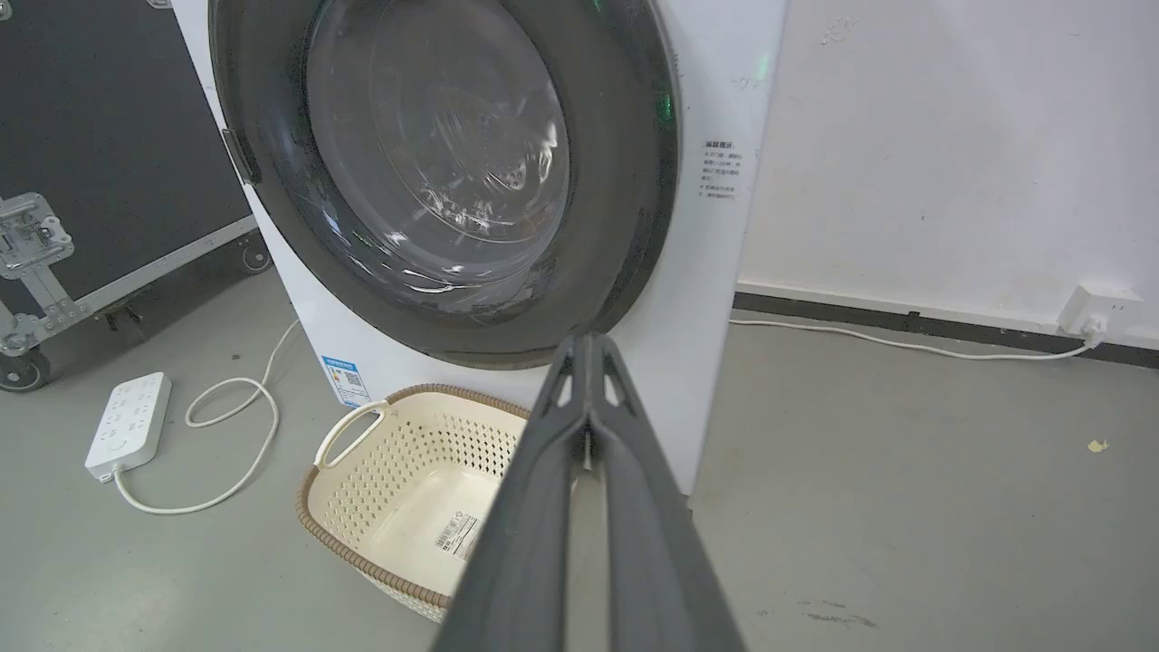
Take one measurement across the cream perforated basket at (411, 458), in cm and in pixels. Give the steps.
Physical size ≈ 25.6 cm
Opposite edges: (363, 573), (443, 384)
Size in the image = sqrt((443 - 363)^2 + (573 - 384)^2) = 205 px
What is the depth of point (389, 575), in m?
0.416
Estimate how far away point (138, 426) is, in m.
0.752
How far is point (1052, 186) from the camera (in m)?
0.711
